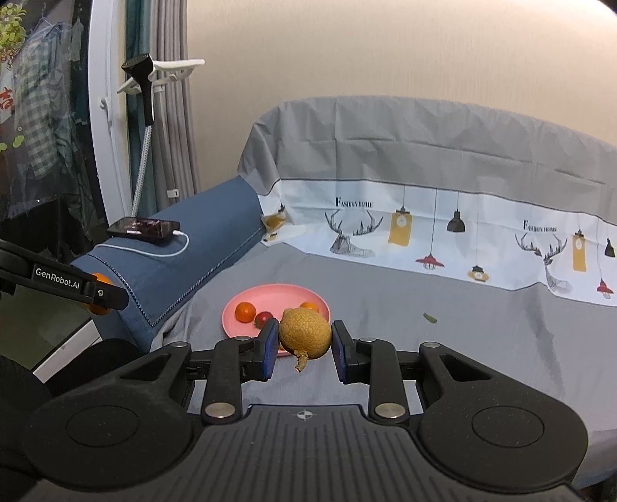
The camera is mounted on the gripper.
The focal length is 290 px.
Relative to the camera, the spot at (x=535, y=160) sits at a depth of 64.7cm.
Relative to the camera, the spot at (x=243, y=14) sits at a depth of 86.2cm.
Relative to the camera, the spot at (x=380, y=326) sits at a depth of 52.5cm.
